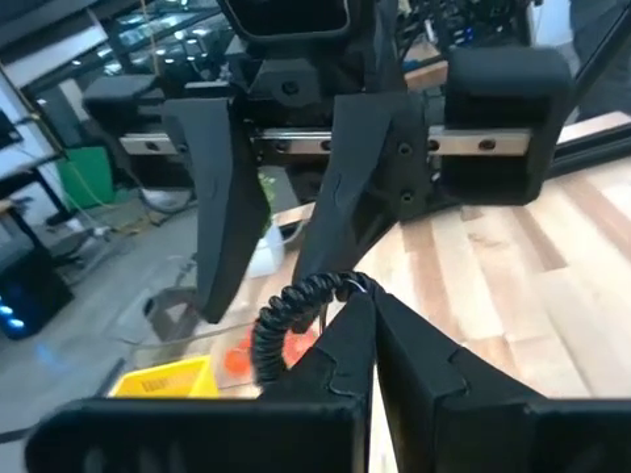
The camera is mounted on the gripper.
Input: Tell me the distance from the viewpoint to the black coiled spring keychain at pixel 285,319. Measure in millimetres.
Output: That's 131 mm.
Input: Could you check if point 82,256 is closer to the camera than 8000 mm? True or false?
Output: true
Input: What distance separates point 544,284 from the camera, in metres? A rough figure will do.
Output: About 0.44 m.
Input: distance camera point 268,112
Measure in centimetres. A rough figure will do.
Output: Point 268,112 sits about 18 cm away.
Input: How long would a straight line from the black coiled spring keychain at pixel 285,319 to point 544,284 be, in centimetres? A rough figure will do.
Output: I get 40 cm.
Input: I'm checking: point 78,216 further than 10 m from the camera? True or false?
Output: false
